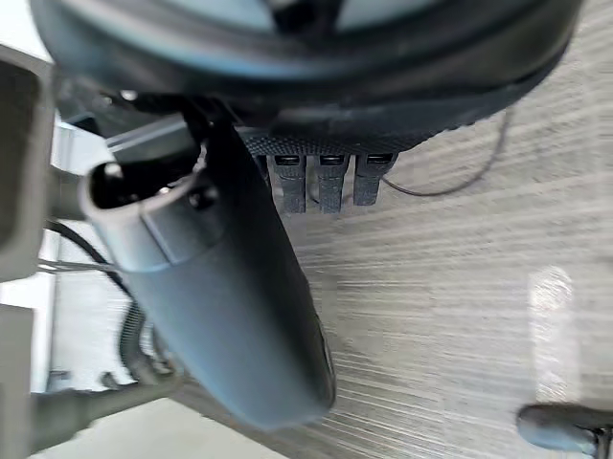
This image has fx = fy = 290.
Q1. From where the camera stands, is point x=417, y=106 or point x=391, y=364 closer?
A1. point x=417, y=106

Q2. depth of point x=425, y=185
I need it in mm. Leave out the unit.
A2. 641

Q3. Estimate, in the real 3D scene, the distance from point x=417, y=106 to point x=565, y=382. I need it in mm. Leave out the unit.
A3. 658

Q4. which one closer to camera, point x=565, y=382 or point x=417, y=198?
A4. point x=565, y=382

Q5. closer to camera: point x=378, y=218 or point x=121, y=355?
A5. point x=121, y=355

